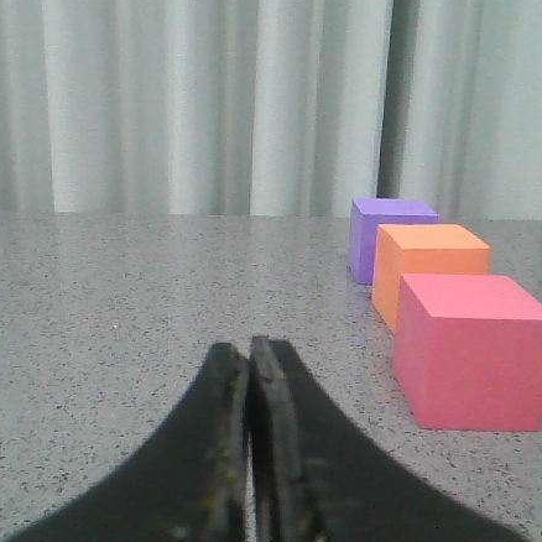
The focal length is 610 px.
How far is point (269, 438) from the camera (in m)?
0.095
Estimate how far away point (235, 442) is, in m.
0.085
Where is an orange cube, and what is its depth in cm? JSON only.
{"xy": [421, 246], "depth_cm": 39.4}
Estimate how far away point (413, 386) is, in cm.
31.5
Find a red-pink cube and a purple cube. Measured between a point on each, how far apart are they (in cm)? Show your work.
Red-pink cube: at (475, 339), depth ~ 29.0 cm
Purple cube: at (371, 212), depth ~ 49.1 cm
Offset in the image plane ~ 7.1 cm
Depth offset = 49.1 - 29.0 = 20.1 cm
Distance = sqrt(offset in the image plane**2 + depth offset**2) = sqrt(7.1**2 + 20.1**2) = 21.3 cm
